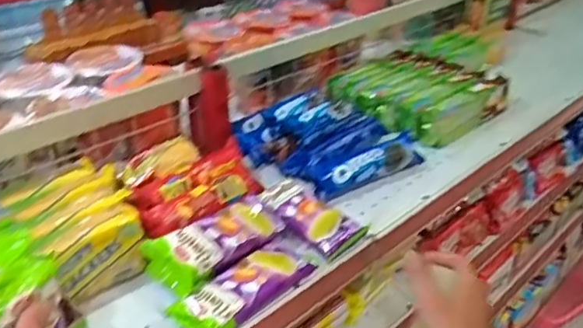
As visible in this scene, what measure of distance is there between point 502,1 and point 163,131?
709 mm

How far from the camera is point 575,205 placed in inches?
53.36

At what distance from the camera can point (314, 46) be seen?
1.067 metres

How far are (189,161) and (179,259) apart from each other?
215 mm

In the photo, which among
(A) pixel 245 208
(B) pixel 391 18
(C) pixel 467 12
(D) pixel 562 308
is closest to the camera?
(A) pixel 245 208

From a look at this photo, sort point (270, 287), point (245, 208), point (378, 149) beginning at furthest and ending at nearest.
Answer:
1. point (378, 149)
2. point (245, 208)
3. point (270, 287)

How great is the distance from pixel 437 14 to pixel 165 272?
79.0 centimetres

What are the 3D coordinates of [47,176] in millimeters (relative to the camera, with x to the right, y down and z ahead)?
(-294, 16, 690)

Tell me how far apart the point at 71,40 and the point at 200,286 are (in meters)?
1.491

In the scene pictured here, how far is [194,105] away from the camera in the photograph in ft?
2.711

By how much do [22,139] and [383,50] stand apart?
2.195 feet

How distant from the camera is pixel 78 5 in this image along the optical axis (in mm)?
1809

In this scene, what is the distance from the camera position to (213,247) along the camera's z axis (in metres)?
0.577

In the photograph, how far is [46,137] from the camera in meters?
0.675

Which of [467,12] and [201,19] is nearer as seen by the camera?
[467,12]

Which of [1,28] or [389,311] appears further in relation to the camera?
[1,28]

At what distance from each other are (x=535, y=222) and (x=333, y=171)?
622 mm

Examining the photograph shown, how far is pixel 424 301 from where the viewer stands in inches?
21.57

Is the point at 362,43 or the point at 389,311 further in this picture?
the point at 362,43

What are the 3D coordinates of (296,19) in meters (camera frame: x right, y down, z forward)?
(0.009, -0.264, 1.043)

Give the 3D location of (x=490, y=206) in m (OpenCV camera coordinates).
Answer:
(0.335, 0.071, 0.956)

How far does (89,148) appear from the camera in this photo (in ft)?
2.333

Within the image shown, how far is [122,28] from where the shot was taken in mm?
1906
